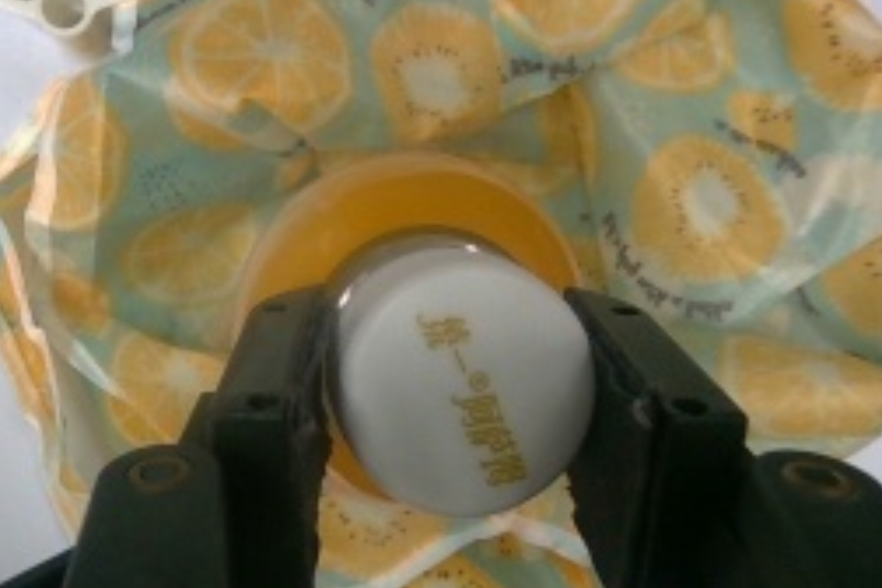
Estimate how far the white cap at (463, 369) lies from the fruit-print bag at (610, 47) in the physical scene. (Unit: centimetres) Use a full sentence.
A string stretched from the fruit-print bag at (610, 47) to the white cap at (463, 369) would measure 17.7 centimeters.

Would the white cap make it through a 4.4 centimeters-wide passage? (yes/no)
yes

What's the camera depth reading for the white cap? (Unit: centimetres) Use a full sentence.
The white cap lies at roughly 9.0 centimeters from the camera.

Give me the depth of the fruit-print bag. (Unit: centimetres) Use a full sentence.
The fruit-print bag has a depth from the camera of 23.1 centimeters.

